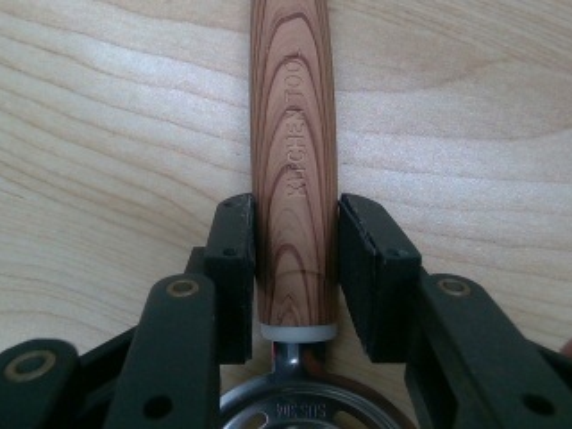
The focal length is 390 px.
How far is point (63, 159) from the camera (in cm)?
12.3
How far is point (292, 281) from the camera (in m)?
0.09
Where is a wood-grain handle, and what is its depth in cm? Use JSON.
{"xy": [295, 179], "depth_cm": 8.9}
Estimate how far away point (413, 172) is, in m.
0.12
